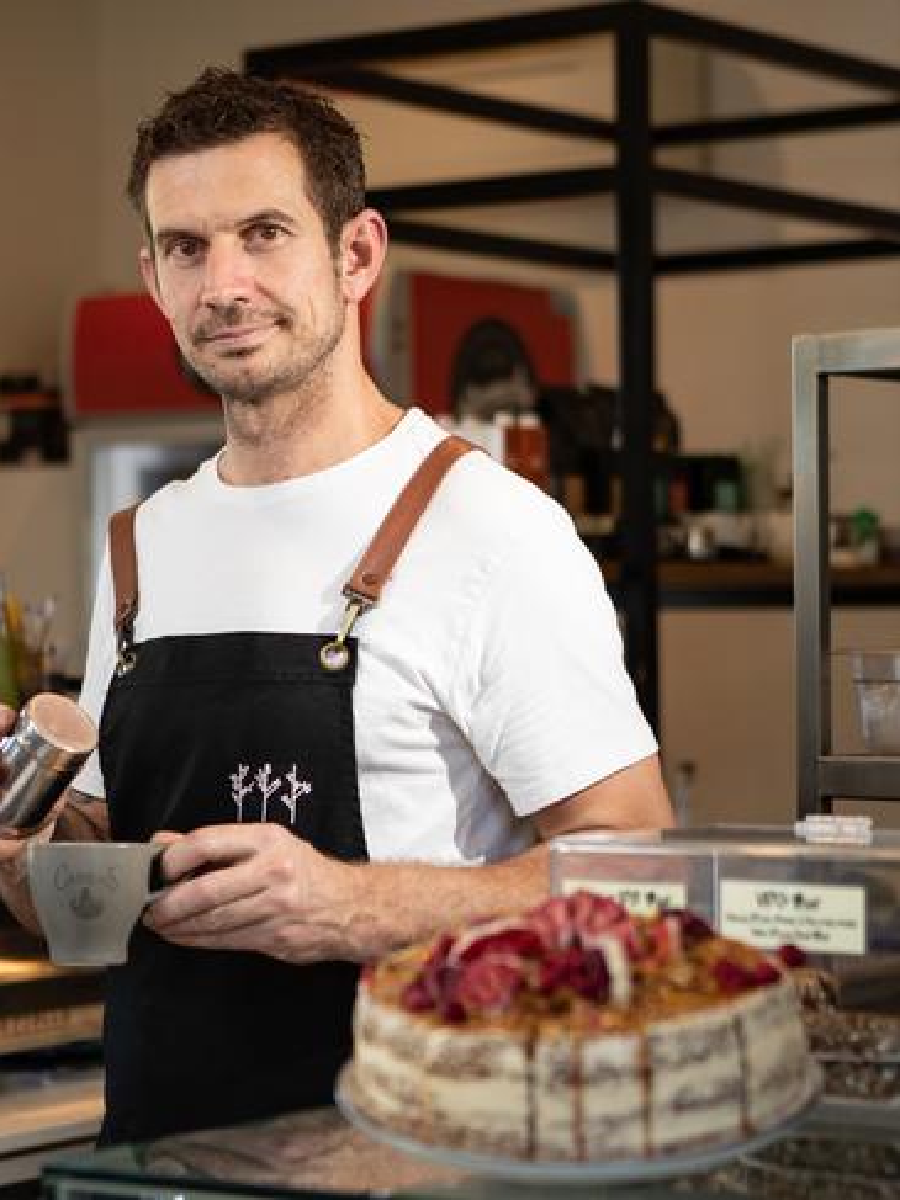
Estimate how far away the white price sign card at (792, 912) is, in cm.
171.4
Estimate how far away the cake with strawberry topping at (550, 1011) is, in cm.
143.7
